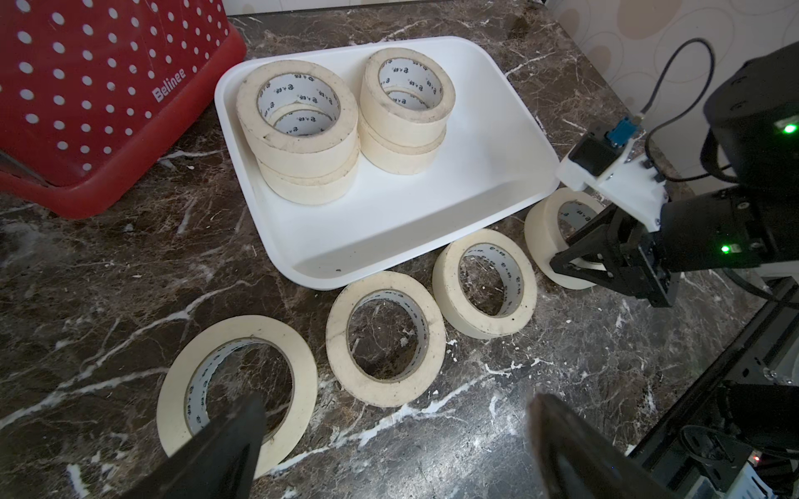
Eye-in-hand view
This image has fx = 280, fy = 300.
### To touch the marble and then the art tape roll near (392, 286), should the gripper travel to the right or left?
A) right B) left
A)

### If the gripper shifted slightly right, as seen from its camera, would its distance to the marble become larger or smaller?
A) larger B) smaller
A)

